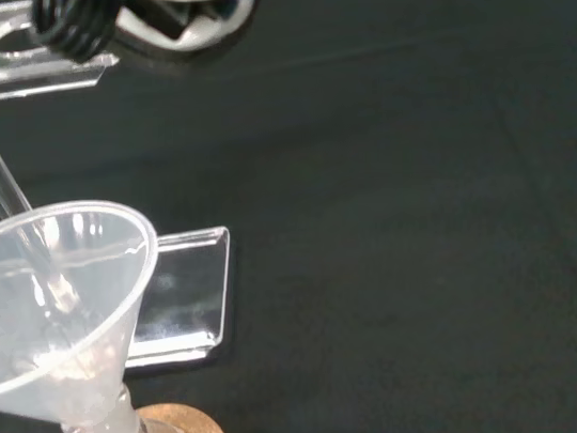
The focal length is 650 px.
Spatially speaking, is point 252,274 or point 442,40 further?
point 442,40

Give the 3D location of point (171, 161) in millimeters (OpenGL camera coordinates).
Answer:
(-93, 43, -519)

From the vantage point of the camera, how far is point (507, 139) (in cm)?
45.9

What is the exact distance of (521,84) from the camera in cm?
50.4

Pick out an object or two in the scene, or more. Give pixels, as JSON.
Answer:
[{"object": "big clear cone-shaped funnel", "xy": [44, 300]}]

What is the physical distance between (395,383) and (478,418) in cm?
4.3

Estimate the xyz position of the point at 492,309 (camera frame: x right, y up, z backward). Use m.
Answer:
(0.111, -0.051, -0.358)

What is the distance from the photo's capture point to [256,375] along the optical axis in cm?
35.6

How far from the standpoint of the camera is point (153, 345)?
0.384 metres

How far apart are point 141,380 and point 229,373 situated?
2.01 inches

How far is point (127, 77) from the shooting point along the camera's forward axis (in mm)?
637

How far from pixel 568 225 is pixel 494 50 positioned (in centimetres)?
21.2

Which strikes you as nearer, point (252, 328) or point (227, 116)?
point (252, 328)

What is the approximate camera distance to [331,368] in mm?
350

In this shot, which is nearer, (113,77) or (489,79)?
(489,79)

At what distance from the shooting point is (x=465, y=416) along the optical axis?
0.316 metres

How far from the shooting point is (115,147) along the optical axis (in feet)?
1.805

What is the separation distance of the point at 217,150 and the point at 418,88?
0.558 feet
